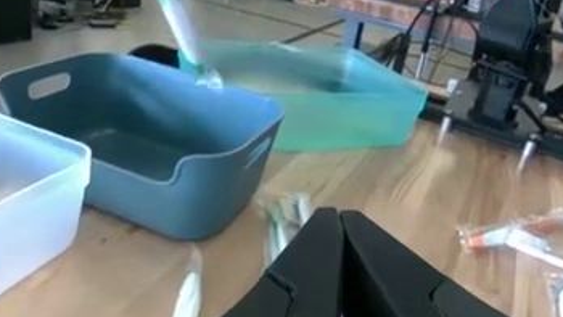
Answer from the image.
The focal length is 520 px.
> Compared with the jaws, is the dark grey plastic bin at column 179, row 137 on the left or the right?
Left.
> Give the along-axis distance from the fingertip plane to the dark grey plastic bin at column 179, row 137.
37.6 cm.
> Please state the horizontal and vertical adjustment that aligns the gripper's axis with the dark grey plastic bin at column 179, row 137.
Left: 11.5 cm, down: 10.3 cm.
